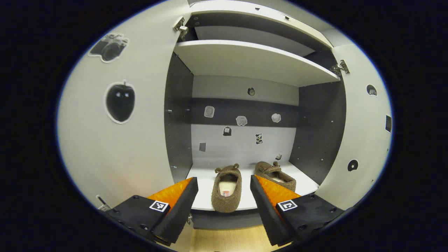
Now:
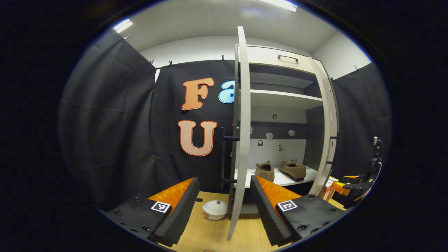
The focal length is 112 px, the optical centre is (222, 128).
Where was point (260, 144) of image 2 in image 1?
[227, 132]
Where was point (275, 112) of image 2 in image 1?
[252, 85]
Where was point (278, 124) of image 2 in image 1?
[256, 103]
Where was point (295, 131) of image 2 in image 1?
[282, 116]
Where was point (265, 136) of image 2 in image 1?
[235, 121]
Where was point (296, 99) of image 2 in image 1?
[290, 63]
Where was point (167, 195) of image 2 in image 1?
on the gripper
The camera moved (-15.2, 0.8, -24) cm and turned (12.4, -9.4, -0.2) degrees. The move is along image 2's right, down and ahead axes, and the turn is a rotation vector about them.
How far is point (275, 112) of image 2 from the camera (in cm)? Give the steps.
In image 1: (252, 85)
Lens distortion: too large to triangulate
Estimated depth ~ 68.5 cm
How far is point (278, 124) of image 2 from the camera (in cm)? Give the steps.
In image 1: (256, 103)
Lens distortion: small
With the camera's turn undone = (256, 103) rotated by (-12.4, 9.4, 0.2) degrees = (276, 127)
Disparity in y = 127 - 124 = 3 px, too small to triangulate
Estimated depth ~ 67.9 cm
